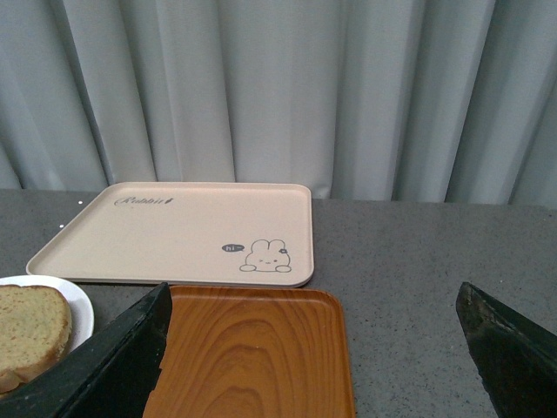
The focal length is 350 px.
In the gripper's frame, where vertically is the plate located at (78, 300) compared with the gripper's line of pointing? down by 7.9 inches
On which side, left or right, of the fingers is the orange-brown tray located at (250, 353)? left
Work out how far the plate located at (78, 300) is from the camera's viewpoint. 14.9 inches
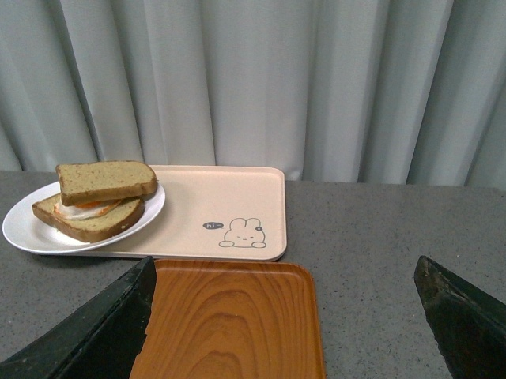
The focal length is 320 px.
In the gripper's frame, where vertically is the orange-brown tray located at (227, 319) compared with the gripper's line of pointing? down by 9.1 inches
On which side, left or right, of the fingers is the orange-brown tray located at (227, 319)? left
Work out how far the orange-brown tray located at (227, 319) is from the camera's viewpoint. 13.9 inches
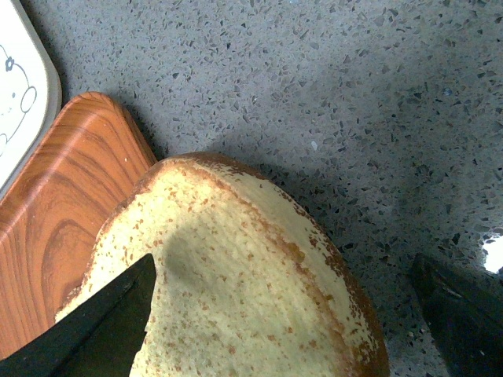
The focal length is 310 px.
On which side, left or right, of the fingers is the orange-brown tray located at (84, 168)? left
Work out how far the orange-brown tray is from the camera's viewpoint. 7.0 inches
